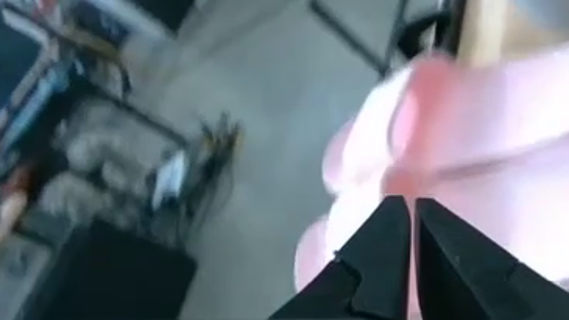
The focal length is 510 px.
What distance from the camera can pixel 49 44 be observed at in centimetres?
287.1

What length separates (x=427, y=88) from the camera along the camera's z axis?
0.350 m

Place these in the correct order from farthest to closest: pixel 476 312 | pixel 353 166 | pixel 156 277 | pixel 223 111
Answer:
pixel 223 111 → pixel 156 277 → pixel 353 166 → pixel 476 312

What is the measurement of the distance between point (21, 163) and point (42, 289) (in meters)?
0.826

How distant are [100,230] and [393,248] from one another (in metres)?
2.445

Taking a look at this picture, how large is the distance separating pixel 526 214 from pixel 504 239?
18 millimetres

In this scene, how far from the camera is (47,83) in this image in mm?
2808

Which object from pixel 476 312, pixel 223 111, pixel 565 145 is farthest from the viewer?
pixel 223 111

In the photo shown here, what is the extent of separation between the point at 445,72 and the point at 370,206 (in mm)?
115

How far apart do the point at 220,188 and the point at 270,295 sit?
985mm

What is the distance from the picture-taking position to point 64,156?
3.113 metres

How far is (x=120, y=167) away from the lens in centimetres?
337.3

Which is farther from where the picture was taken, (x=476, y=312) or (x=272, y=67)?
(x=272, y=67)

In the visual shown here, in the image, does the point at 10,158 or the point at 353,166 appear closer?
the point at 353,166

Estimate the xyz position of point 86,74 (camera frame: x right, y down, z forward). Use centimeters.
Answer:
(-104.2, -46.5, 286.9)

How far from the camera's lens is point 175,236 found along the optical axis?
9.776ft

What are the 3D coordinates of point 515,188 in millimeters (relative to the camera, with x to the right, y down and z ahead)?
(128, 16, 266)

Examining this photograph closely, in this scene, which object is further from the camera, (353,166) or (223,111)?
(223,111)

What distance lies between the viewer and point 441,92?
349 mm

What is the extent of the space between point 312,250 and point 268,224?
1.936m

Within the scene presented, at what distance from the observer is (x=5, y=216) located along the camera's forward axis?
2.565 m

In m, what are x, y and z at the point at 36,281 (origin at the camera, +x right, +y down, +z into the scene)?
(-1.061, 0.523, 2.418)

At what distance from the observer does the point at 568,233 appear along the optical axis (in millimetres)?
229
